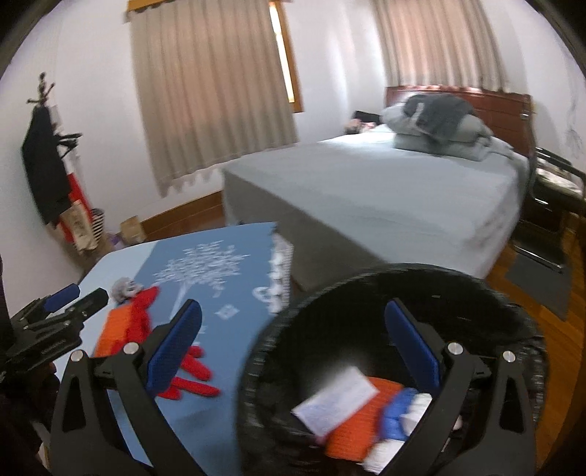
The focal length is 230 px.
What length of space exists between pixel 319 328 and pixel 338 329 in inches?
1.16

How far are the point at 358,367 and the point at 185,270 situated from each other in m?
0.350

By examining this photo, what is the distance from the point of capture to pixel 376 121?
7.738 feet

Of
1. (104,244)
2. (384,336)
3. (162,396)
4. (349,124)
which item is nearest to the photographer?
(162,396)

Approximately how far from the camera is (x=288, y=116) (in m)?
2.140

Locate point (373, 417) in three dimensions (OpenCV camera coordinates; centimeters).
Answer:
(10.2, 22.9, 20.8)

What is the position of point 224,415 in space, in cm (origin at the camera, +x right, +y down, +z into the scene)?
(-7.0, 17.5, 16.4)

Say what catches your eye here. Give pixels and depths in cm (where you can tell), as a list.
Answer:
- grey bed (385,190): 67.1 cm
- white paper slip (335,399): 22.0 cm
- orange mesh (361,420)
- black-lined trash bin (366,289): 28.2 cm
- black chair (549,204)

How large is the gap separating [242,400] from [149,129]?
2183mm

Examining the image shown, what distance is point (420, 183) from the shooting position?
686mm

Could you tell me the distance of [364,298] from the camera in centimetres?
28.2

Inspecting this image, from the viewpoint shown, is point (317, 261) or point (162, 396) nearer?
point (162, 396)

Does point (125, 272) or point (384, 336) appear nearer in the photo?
point (384, 336)

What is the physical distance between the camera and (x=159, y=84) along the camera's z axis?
1.379 meters

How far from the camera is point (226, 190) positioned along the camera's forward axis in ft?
5.685

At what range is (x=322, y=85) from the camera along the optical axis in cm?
225.5

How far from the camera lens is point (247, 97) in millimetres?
1857

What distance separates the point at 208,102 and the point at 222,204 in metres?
1.062
